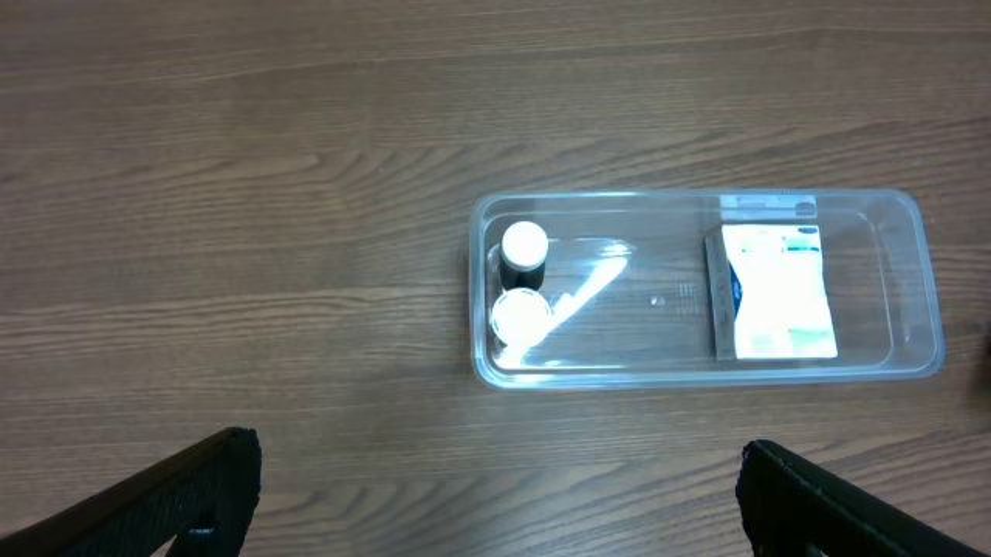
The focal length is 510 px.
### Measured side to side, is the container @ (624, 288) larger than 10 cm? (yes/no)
yes

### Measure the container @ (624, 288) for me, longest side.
about 32.1 cm

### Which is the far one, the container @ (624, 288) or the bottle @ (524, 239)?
the container

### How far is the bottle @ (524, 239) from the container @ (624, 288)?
about 15.3 cm

